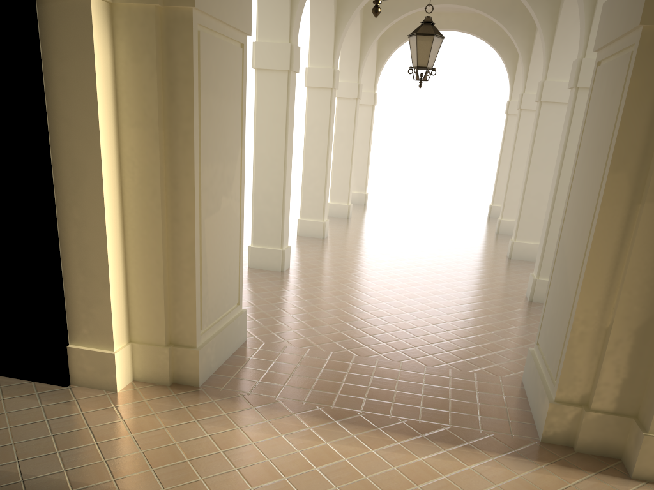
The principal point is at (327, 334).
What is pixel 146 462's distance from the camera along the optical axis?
4.61m

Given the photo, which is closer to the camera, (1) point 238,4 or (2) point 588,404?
(2) point 588,404

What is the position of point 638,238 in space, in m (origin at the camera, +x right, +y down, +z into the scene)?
(2.55, -0.79, 4.58)

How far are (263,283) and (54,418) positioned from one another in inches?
208

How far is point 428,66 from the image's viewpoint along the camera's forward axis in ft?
25.0

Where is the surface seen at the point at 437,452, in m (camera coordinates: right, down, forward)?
(1.00, 1.08, 5.07)

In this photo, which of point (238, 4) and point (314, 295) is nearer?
point (238, 4)

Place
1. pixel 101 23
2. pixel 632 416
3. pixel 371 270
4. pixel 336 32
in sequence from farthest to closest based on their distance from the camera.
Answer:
pixel 336 32 → pixel 371 270 → pixel 632 416 → pixel 101 23

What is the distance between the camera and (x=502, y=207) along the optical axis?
1702cm

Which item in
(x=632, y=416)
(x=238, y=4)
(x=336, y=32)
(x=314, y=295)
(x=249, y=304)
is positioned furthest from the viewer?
(x=336, y=32)

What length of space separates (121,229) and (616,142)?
4458mm

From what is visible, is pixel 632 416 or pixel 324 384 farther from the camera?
pixel 324 384

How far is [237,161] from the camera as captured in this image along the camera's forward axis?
20.7ft

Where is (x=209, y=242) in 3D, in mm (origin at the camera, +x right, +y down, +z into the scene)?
(-1227, -959, 5822)

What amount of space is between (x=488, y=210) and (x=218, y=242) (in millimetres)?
18763

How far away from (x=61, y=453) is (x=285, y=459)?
6.08ft

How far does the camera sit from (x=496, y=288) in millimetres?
10816

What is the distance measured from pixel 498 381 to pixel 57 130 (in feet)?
17.4

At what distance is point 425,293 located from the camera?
10109 millimetres

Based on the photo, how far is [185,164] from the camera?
5.25m

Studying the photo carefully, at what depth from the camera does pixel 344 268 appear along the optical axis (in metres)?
11.5

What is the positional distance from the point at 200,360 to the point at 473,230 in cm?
1340

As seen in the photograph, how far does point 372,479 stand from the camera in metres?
4.61
